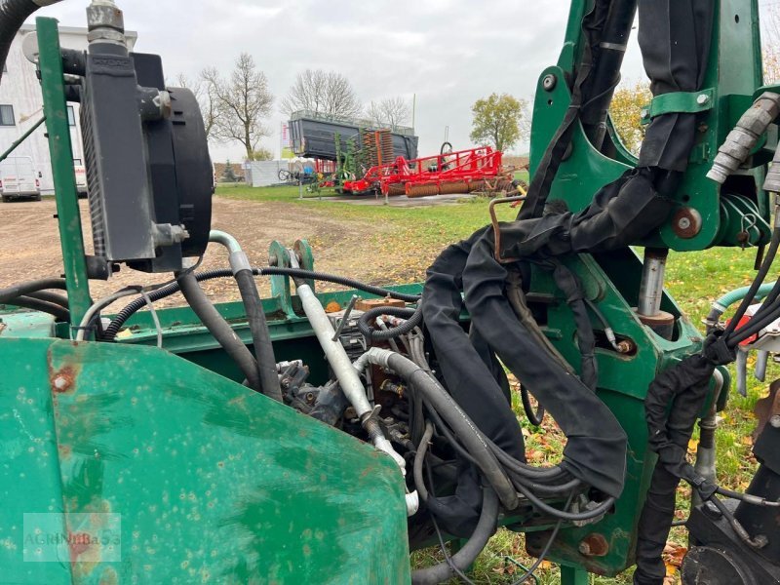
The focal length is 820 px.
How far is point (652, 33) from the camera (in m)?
1.759
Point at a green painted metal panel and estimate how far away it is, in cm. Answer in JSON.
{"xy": [61, 167], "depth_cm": 148.3}
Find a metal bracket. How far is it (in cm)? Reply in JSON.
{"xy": [679, 103], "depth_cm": 173.6}
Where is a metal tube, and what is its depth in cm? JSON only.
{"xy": [344, 370], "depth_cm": 190.8}
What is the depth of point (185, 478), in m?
1.452
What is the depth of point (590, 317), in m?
1.990
